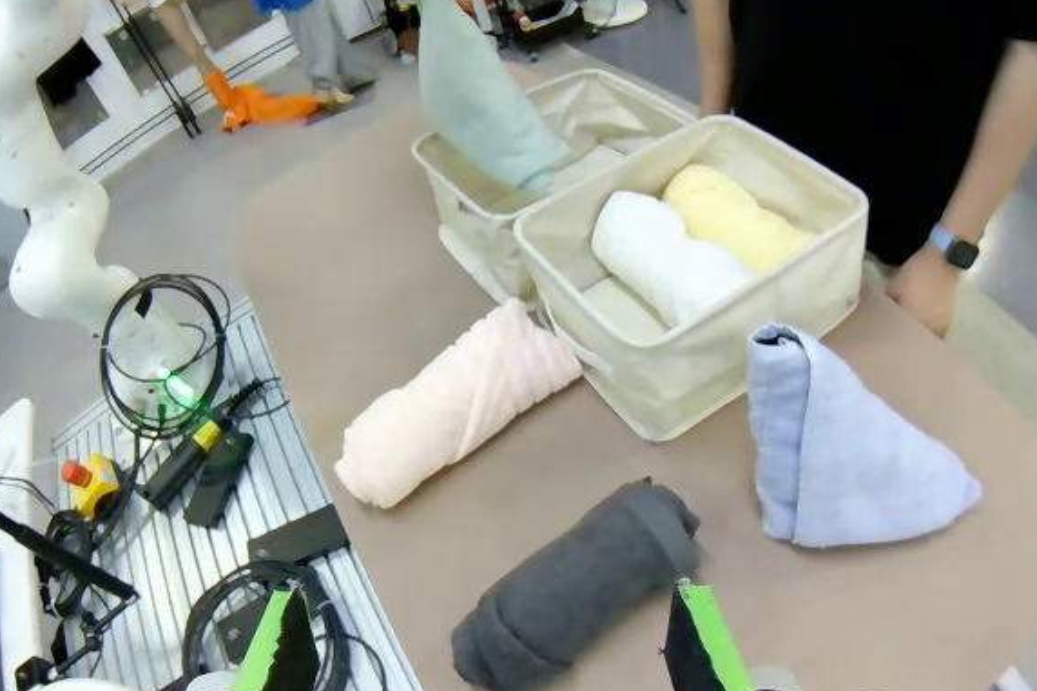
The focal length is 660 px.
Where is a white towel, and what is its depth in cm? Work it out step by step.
Location: (506, 365)
Edge pixels: (340, 480), (550, 333)
Span in the image = sqrt((550 - 340)^2 + (480 - 333)^2) = 256 px
Actual span ≈ 24.0 cm
Distance from the camera = focal length * actual span / span in the image = 660 * 24.0 / 256 = 61.9 cm
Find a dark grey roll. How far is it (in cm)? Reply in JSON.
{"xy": [535, 621], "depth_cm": 45.0}
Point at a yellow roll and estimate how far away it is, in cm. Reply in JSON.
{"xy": [717, 207], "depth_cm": 61.7}
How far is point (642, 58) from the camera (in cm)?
267.7
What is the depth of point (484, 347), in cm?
60.8
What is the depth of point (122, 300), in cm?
83.2
